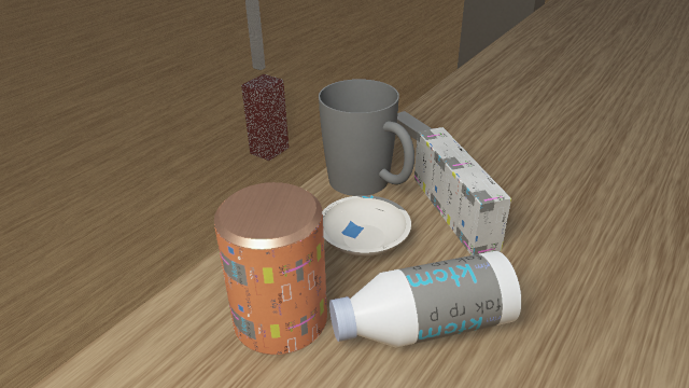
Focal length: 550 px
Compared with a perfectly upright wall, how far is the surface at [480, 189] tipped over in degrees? 90
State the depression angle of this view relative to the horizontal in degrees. 35
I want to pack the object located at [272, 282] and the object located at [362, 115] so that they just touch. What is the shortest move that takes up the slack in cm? 13.7
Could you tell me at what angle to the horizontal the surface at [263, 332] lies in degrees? 90
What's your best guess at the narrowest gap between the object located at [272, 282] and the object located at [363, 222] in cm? 4.1
